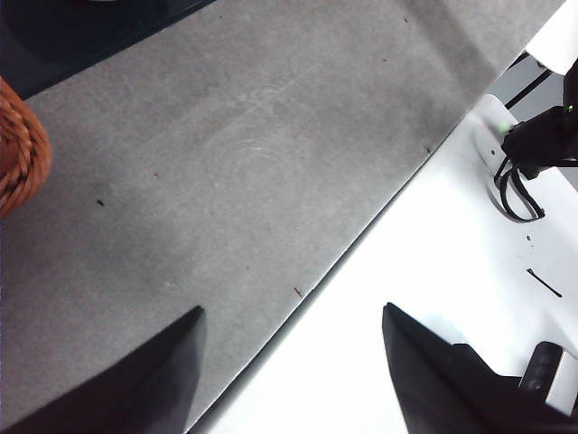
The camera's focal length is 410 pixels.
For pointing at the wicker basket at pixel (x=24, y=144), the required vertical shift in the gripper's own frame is up.
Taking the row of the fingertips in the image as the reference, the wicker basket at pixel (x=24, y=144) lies above it.
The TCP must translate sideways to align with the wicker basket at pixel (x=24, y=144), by 142 mm left.
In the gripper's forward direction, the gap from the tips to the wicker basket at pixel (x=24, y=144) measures 109 mm.
